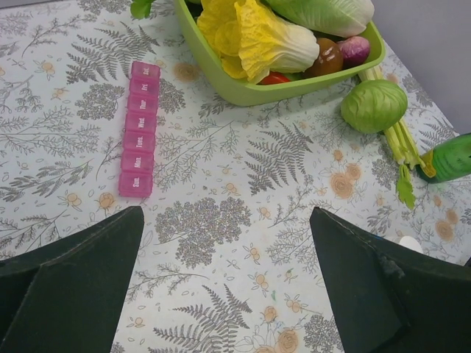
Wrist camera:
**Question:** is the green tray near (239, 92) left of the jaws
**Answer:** No.

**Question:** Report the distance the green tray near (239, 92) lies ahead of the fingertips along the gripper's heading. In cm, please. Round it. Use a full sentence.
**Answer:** In the gripper's forward direction, the gap from the tips to the green tray near (239, 92) measures 27 cm.

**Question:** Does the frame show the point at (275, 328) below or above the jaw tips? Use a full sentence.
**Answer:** The point at (275, 328) appears below the jaw tips in the frame.

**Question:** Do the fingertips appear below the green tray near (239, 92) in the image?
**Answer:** Yes.

